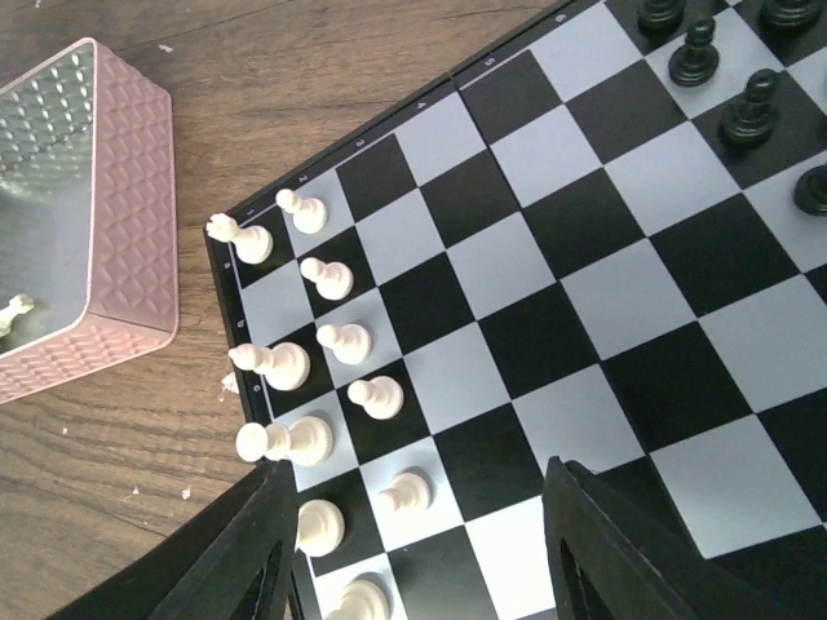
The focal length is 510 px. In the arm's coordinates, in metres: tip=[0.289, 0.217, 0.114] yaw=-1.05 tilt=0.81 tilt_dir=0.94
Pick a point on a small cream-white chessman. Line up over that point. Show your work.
Small cream-white chessman: at (253, 239)
Spot straight below the gripper: (514, 477)
Error right in the image ≈ -0.109 m
Error up in the image ≈ 0.099 m
Image right, in the arm's axes = (cos(yaw), sin(yaw)) = (cos(-1.05), sin(-1.05)) = (0.498, -0.867)
Image up, in the arm's axes = (-sin(yaw), cos(yaw)) = (0.867, 0.498)
Move = error right × image right + error up × image up = -0.109 × (0.498, -0.867) + 0.099 × (0.867, 0.498) = (0.032, 0.144) m
Target = tip + move = (0.289, 0.217) + (0.032, 0.144) = (0.321, 0.361) m
Distance to move = √(0.032² + 0.144²) = 0.148 m
Lined up already (within 0.02 m)? 0.148 ≥ 0.02, so no
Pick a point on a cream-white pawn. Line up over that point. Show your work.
Cream-white pawn: at (308, 212)
Spot straight below the gripper: (514, 477)
Error right in the image ≈ -0.081 m
Error up in the image ≈ 0.108 m
Image right, in the arm's axes = (cos(yaw), sin(yaw)) = (cos(-1.05), sin(-1.05)) = (0.498, -0.867)
Image up, in the arm's axes = (-sin(yaw), cos(yaw)) = (0.867, 0.498)
Move = error right × image right + error up × image up = -0.081 × (0.498, -0.867) + 0.108 × (0.867, 0.498) = (0.053, 0.124) m
Target = tip + move = (0.289, 0.217) + (0.053, 0.124) = (0.342, 0.341) m
Distance to move = √(0.053² + 0.124²) = 0.135 m
Lined up already (within 0.02 m)? 0.135 ≥ 0.02, so no
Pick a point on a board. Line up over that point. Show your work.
Board: at (589, 287)
Spot straight below the gripper: (514, 477)
Error right in the image ≈ 0.030 m
Error up in the image ≈ 0.062 m
Image right, in the arm's axes = (cos(yaw), sin(yaw)) = (cos(-1.05), sin(-1.05)) = (0.498, -0.867)
Image up, in the arm's axes = (-sin(yaw), cos(yaw)) = (0.867, 0.498)
Move = error right × image right + error up × image up = 0.030 × (0.498, -0.867) + 0.062 × (0.867, 0.498) = (0.069, 0.005) m
Target = tip + move = (0.289, 0.217) + (0.069, 0.005) = (0.358, 0.222) m
Distance to move = √(0.069² + 0.005²) = 0.069 m
Lined up already (within 0.02 m)? 0.069 ≥ 0.02, so no
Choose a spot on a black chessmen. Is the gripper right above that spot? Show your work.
Black chessmen: at (693, 63)
Spot straight below the gripper: (514, 477)
Error right in the image ≈ 0.070 m
Error up in the image ≈ 0.135 m
Image right, in the arm's axes = (cos(yaw), sin(yaw)) = (cos(-1.05), sin(-1.05)) = (0.498, -0.867)
Image up, in the arm's axes = (-sin(yaw), cos(yaw)) = (0.867, 0.498)
Move = error right × image right + error up × image up = 0.070 × (0.498, -0.867) + 0.135 × (0.867, 0.498) = (0.152, 0.007) m
Target = tip + move = (0.289, 0.217) + (0.152, 0.007) = (0.441, 0.224) m
Distance to move = √(0.152² + 0.007²) = 0.152 m
Lined up (within 0.02 m)? 0.152 ≥ 0.02, so no
